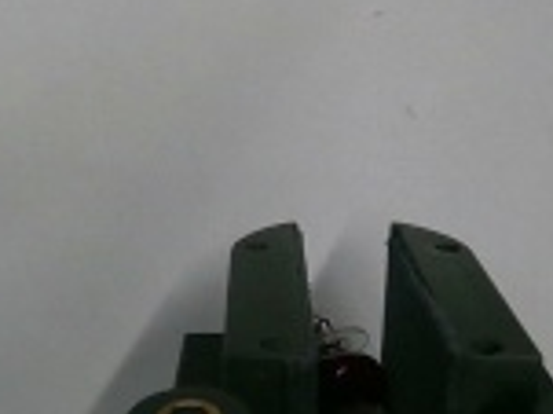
(1) Say the depth of point [258, 225]. Answer in a sentence.
Solution: It's about 12.4 centimetres away.
(2) Tell me the distance between the camera and point [463, 75]. Tell me briefly.
Solution: Roughly 14.3 centimetres from the viewpoint.
(3) How far off is point [5, 181] from whoever took this picture? Tell me briefly.
Solution: Approximately 12.3 centimetres.
(4) Quick one: depth of point [115, 144]? Answer in a sentence.
Solution: It's about 12.9 centimetres away.
(5) Checking: how far is point [404, 207] from my camera right now? Tell me briefly.
Solution: Estimated at 12.8 centimetres.
(6) what depth is point [210, 232] at
Tell me briefly.
Solution: Close to 12.2 centimetres.
(7) depth of point [23, 188]
Tell me briefly.
Solution: About 12.3 centimetres from the camera.
(8) Between point [258, 225] and point [463, 75], how far is it? Tell me briefly.
Solution: Roughly 4.9 centimetres.
